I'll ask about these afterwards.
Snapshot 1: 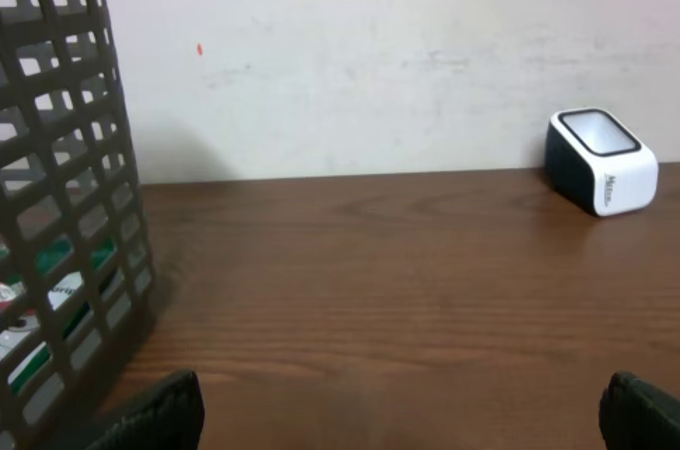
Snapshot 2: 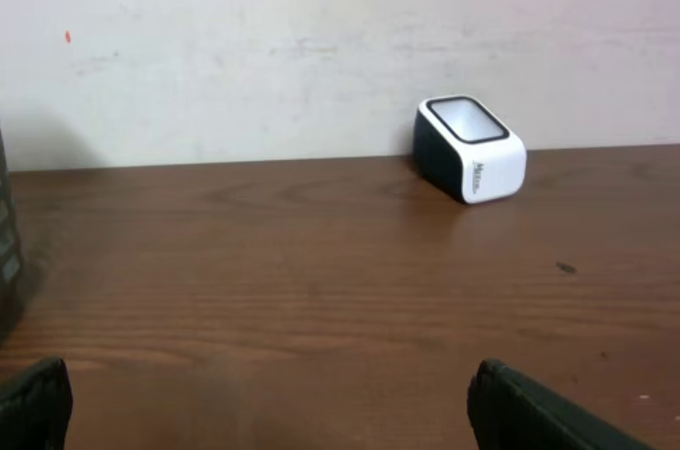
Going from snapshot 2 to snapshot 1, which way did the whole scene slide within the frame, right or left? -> right
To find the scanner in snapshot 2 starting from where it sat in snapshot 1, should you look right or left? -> left
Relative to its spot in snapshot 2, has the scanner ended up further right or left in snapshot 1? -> right
